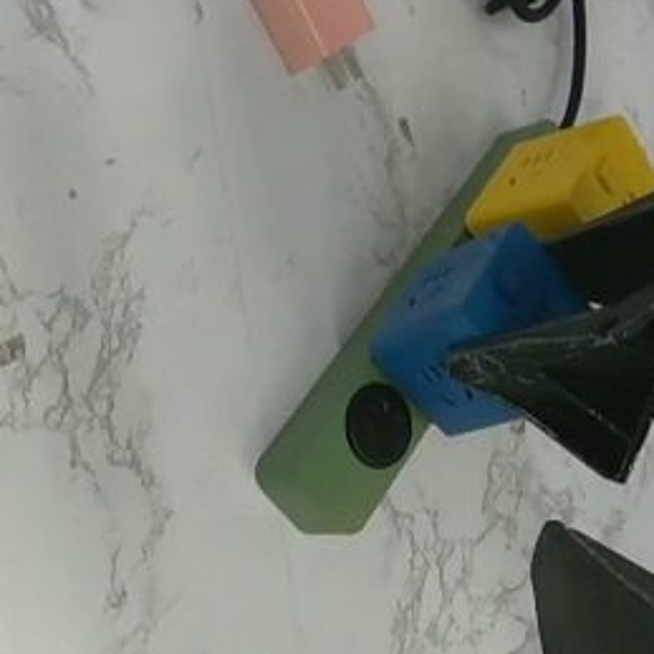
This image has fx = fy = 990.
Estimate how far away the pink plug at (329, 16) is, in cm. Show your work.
True size ≈ 4.2 cm
Opposite edges: (276, 43), (362, 0)
Size in pixels = √((362 - 276)² + (43 - 0)²) = 96 px
Distance = focal length × true size / size in pixels = 990 × 4.2 / 96 = 43.3 cm
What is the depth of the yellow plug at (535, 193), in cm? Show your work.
True size ≈ 8.2 cm
Opposite edges: (471, 228), (638, 140)
Size in pixels = √((638 - 471)² + (228 - 140)²) = 189 px
Distance = focal length × true size / size in pixels = 990 × 8.2 / 189 = 43.0 cm
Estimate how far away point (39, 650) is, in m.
0.370
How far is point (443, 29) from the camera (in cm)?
50.2
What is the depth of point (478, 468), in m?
0.504
